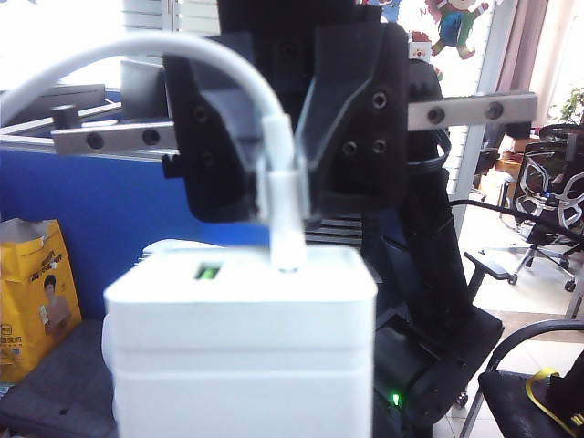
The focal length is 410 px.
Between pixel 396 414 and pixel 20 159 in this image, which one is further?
pixel 20 159

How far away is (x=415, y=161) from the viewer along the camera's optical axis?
0.273 m

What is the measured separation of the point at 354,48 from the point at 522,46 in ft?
12.934

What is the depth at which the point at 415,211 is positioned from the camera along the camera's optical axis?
300 millimetres

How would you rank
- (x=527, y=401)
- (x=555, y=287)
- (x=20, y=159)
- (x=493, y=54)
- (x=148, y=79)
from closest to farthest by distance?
(x=20, y=159) → (x=148, y=79) → (x=527, y=401) → (x=493, y=54) → (x=555, y=287)

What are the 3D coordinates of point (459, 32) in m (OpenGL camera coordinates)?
(0.654, 0.771, -1.709)

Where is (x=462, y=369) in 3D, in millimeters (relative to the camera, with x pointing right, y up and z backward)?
(143, -132, -368)

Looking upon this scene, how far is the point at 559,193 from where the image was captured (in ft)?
8.137

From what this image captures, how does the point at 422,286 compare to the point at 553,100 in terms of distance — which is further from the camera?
the point at 553,100

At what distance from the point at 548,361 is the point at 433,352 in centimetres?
199.2

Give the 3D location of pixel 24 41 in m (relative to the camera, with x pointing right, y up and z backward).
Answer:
(-1.262, 0.818, -1.892)

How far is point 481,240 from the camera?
117.17 inches

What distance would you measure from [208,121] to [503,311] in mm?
2463

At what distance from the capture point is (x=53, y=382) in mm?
708

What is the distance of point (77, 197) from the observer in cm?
82.8

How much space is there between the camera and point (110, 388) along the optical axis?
732 millimetres

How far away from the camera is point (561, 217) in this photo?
2.441m

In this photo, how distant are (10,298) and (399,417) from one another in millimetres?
694

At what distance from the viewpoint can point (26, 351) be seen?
751 millimetres

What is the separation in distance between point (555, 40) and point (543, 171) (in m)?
1.529

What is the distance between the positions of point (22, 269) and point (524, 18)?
378.3 cm

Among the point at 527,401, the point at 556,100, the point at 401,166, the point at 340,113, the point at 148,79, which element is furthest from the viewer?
the point at 556,100
